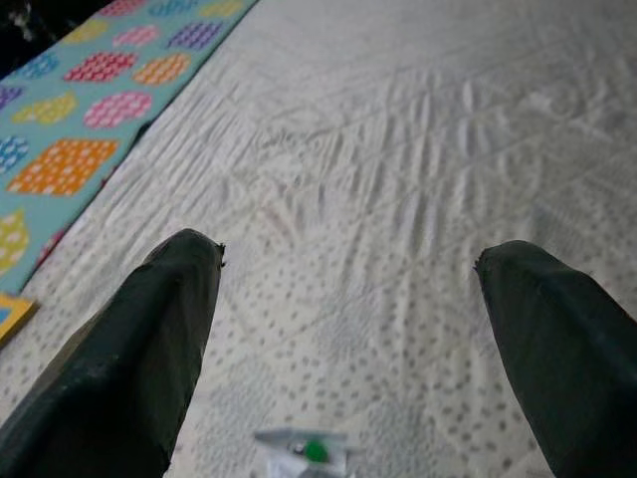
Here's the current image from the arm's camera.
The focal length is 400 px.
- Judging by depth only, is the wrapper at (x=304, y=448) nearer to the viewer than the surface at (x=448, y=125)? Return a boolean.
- true
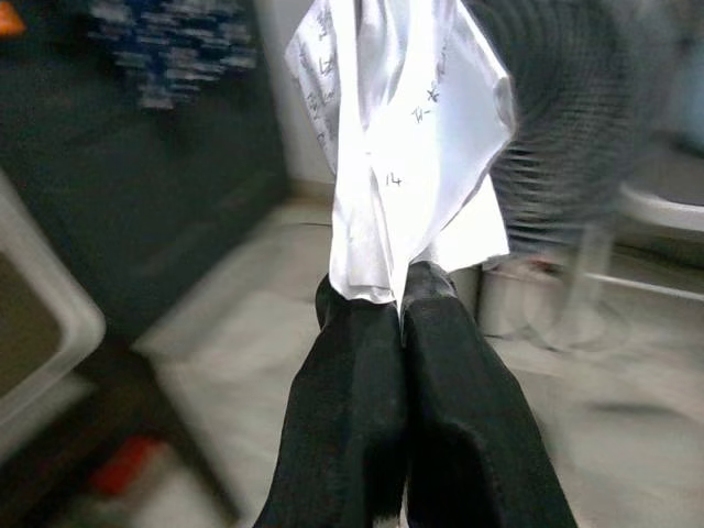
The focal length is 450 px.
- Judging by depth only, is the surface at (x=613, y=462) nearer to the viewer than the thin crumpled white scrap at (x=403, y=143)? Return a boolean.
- false
